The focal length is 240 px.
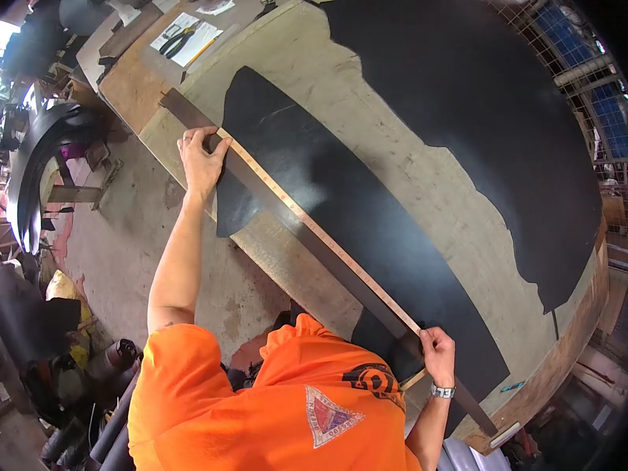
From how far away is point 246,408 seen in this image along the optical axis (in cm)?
16.0

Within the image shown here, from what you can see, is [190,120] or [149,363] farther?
[190,120]

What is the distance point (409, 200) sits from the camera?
1.541 ft

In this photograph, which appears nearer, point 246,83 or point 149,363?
point 149,363

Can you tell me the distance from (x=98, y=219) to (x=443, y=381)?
2198mm

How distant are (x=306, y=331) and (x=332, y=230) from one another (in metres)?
0.215

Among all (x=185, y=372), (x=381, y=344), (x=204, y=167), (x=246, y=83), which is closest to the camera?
(x=185, y=372)

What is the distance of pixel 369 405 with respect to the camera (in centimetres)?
23.2

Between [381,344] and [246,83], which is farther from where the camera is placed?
[381,344]

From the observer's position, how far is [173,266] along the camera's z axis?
334 mm

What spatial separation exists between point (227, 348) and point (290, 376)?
1.307 m

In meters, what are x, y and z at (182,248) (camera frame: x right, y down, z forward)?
(-0.214, 0.020, 0.354)

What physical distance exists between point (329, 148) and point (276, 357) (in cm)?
40.7

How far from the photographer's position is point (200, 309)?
136.7 cm

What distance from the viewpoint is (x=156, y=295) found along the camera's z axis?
303mm

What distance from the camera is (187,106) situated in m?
0.441

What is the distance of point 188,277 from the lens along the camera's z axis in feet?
1.133

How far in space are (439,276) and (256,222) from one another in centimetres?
41.5

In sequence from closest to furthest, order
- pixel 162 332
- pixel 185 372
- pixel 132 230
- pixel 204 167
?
pixel 185 372
pixel 162 332
pixel 204 167
pixel 132 230

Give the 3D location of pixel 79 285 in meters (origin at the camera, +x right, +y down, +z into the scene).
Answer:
(-2.054, 0.422, 1.327)

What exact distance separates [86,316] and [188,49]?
2212 millimetres

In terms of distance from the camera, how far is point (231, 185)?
0.458m

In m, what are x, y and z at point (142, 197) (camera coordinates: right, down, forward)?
(-1.139, -0.269, 1.305)
